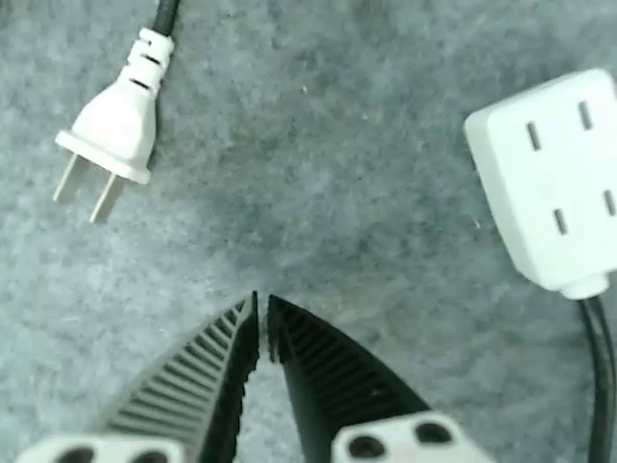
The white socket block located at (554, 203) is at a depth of 4 in.
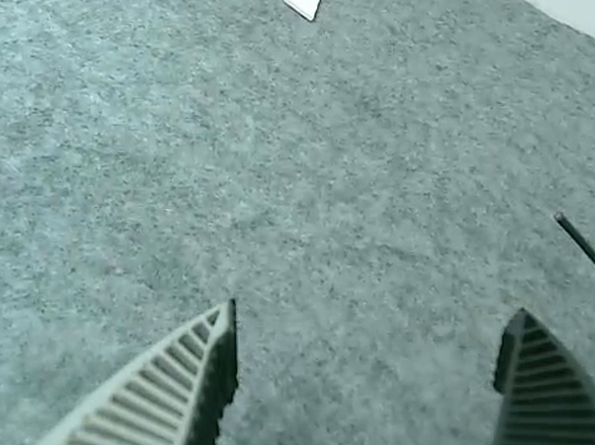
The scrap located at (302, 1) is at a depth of 11 in.
